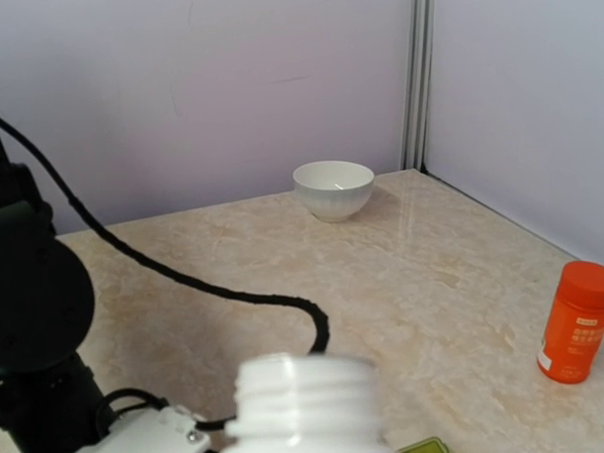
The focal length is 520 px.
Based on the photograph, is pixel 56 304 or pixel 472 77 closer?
pixel 56 304

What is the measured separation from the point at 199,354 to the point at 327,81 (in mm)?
548

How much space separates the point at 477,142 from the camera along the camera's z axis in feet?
2.772

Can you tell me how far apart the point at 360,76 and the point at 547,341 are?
59.3 centimetres

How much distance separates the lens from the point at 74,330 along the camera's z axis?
0.198 metres

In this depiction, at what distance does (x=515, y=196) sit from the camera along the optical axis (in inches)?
30.95

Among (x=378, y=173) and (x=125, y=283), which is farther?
(x=378, y=173)

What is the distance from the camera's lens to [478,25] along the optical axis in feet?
2.559

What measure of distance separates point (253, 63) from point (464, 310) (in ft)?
1.643

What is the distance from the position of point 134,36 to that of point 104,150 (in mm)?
176

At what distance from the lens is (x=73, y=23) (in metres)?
0.656

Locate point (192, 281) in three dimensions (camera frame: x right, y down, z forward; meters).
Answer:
(-0.131, 0.066, 0.612)

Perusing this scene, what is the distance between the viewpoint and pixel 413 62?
915 mm

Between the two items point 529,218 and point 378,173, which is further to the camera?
point 378,173

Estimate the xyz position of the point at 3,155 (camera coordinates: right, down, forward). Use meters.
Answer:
(-0.167, -0.040, 0.263)

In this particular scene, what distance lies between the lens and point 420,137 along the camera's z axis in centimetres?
97.9

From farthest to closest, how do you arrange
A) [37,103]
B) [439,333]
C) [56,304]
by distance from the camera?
1. [37,103]
2. [439,333]
3. [56,304]

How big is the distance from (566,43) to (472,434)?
53.1 cm

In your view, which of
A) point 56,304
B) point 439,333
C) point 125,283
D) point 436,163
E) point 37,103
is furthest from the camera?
point 436,163

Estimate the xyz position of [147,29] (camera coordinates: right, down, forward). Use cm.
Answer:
(-22.5, -28.6, 70.5)

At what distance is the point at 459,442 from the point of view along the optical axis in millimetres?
393

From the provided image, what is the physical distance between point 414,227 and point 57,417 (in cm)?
58.7

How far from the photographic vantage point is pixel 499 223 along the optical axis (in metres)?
0.749
